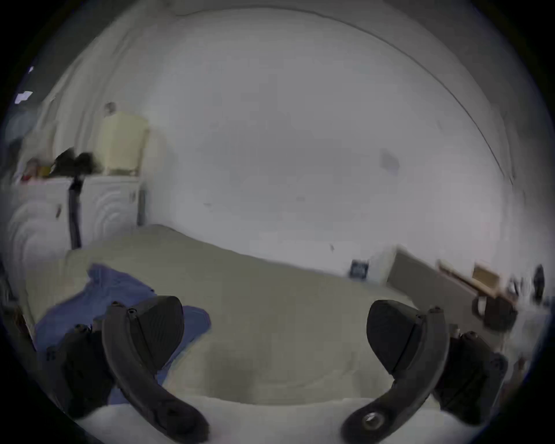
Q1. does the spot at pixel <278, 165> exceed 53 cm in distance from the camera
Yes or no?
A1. yes

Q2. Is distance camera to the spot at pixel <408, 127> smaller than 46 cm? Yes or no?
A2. no

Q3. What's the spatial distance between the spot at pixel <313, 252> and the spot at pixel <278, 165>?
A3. around 68.4 cm

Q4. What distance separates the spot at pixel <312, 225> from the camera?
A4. around 117.2 cm

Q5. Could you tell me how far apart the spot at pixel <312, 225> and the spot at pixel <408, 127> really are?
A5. around 130.3 cm

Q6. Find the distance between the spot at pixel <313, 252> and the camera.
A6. around 120.8 cm

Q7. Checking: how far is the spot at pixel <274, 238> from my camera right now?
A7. around 118.5 cm

